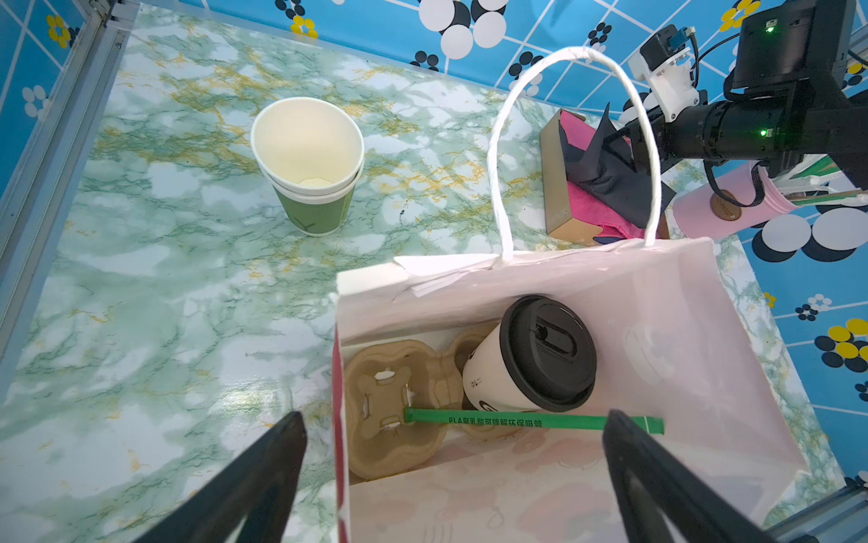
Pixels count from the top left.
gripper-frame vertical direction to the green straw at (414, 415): down
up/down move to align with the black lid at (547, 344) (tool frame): 3.0 inches down
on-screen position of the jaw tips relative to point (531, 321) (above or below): below
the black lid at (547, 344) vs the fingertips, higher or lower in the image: higher
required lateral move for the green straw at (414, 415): left
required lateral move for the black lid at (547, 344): right
